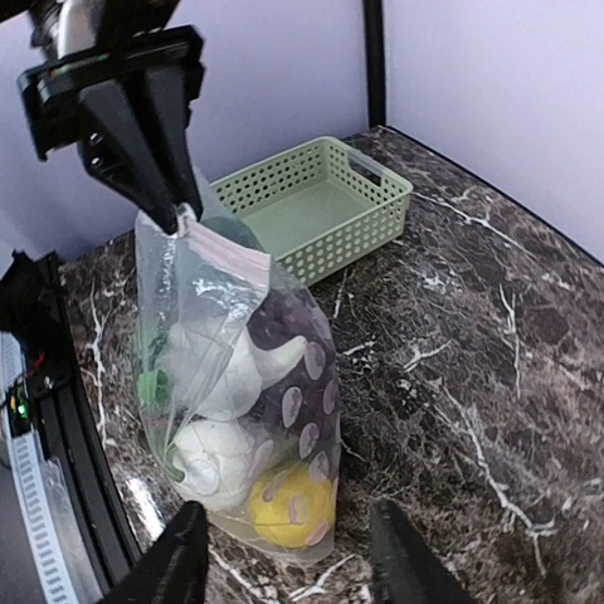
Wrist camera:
Please report the distance between the fingertips and the yellow lemon. Round it. Write numbers in words.

twenty-one centimetres

